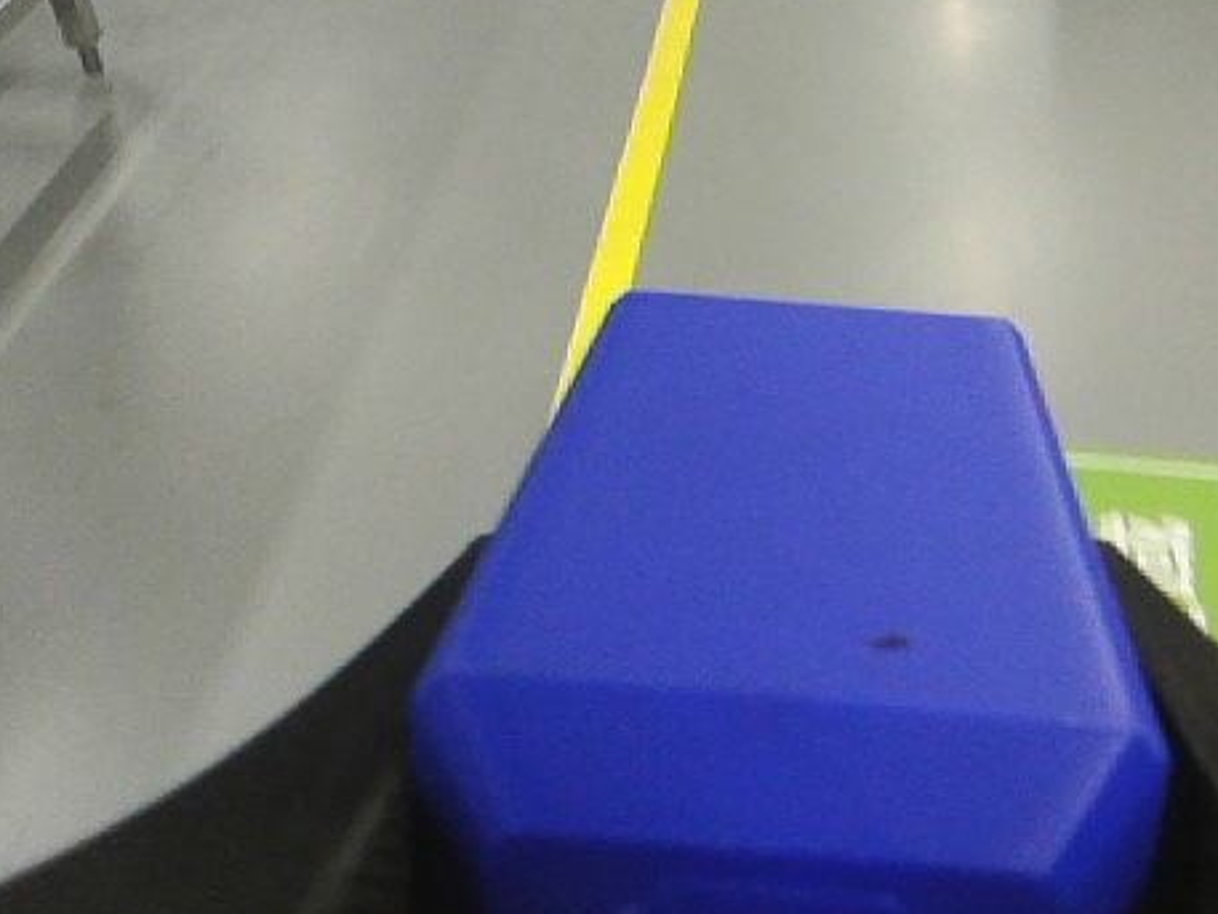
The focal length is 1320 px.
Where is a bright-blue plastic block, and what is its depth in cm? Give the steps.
Pixel: (784, 710)
Edges: (443, 640), (1128, 640)
Size in the image = 1128 - 443 = 685 px
Real size: about 4.6 cm
Distance = focal length * real size / size in the image = 1320 * 4.6 / 685 = 8.9 cm
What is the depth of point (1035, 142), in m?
1.96
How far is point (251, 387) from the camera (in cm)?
150.4
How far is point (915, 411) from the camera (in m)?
0.12
